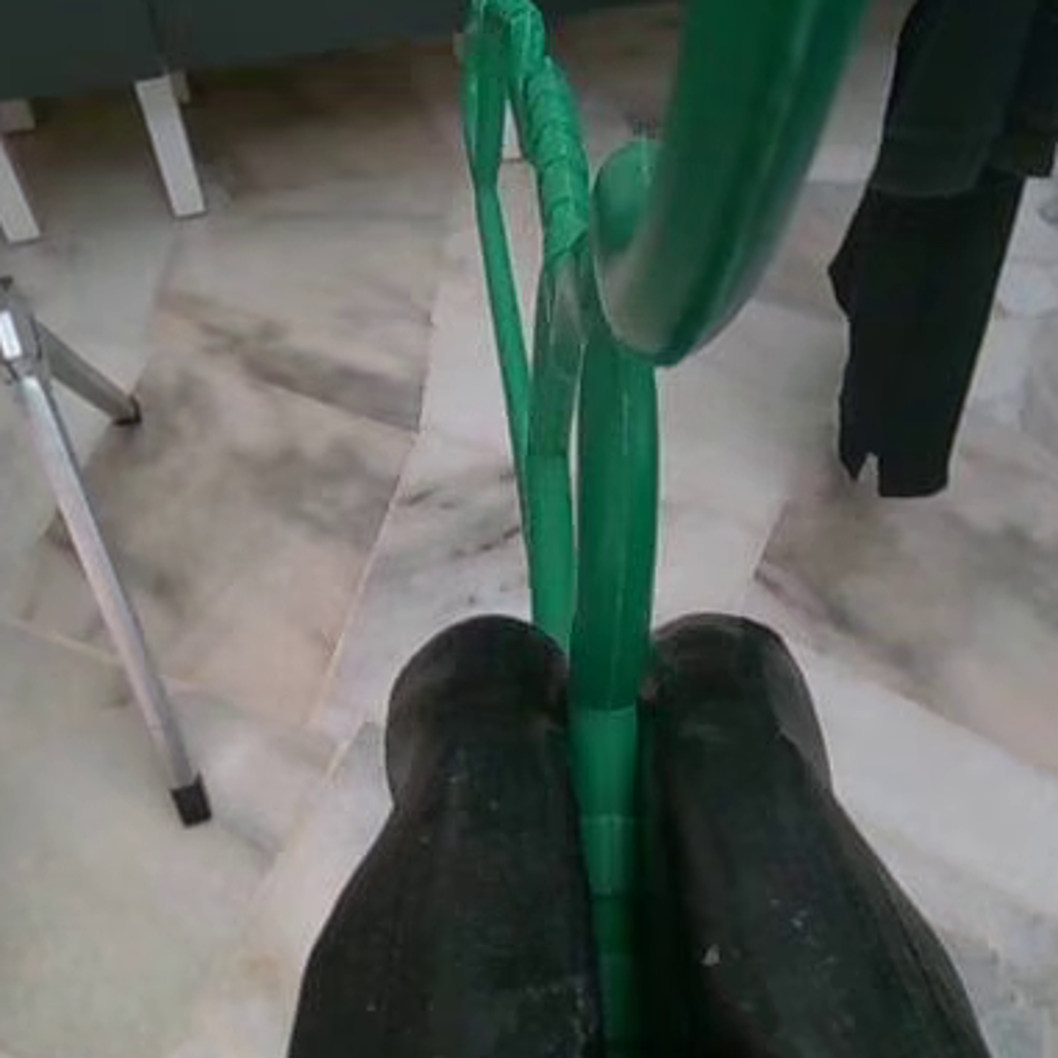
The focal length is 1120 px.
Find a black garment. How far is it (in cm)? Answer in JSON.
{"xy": [989, 37], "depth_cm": 55.4}
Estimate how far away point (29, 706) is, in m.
0.905
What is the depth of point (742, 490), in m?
1.020
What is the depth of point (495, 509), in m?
1.014
